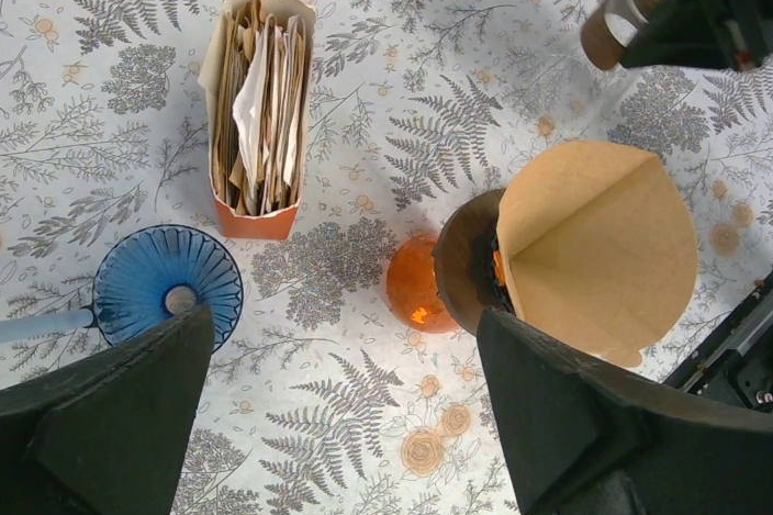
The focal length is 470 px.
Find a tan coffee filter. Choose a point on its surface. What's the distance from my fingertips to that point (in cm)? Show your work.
Where the fingertips would meet: at (345, 322), depth ≈ 14.9 cm
Tan coffee filter: at (594, 230), depth ≈ 26.4 cm
Ahead = object depth - fingertip depth = 26.4 - 14.9 = 11.5 cm
Right of the fingertips ≈ 13.8 cm
Down from the fingertips ≈ -3.7 cm
Straight-line distance = √(ahead² + right² + down²) = √(11.5² + 13.8² + (-3.7)²) = 18.3 cm
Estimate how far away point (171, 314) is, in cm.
37.4
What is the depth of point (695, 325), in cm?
49.2
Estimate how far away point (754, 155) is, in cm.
53.7
